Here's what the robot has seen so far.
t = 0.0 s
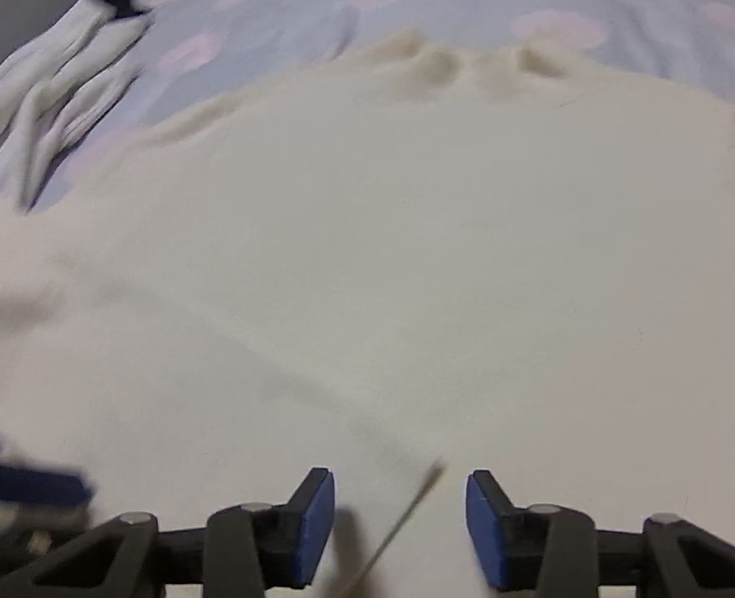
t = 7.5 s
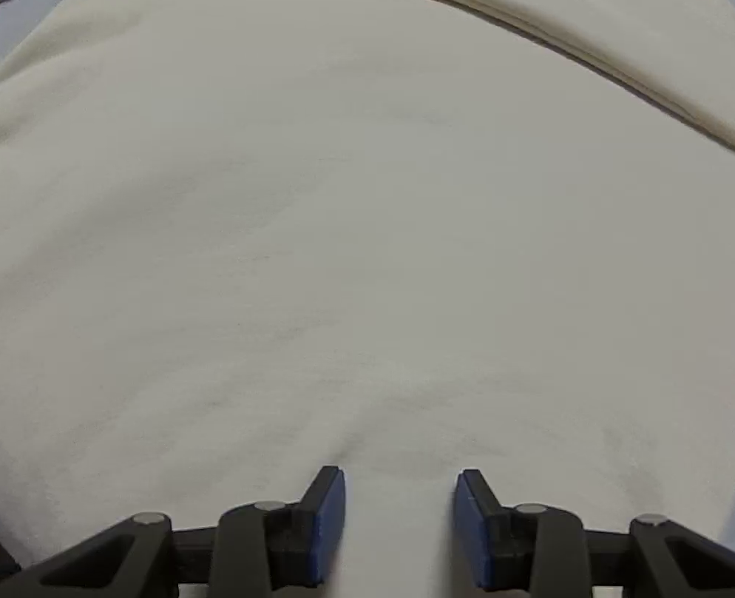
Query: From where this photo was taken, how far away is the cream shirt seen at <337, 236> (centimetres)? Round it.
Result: 20 cm
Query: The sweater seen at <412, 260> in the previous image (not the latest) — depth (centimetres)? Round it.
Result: 24 cm
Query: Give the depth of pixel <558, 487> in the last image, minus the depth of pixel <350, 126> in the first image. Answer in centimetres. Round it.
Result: -15 cm
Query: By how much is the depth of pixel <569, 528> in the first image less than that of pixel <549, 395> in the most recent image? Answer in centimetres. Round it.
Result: 10 cm
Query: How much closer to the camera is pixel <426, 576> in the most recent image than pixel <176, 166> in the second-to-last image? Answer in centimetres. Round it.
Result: 18 cm
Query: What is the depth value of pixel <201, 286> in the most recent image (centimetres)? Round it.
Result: 19 cm
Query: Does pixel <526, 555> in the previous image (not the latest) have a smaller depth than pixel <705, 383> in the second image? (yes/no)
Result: yes
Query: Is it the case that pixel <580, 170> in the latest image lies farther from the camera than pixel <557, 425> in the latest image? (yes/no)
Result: yes
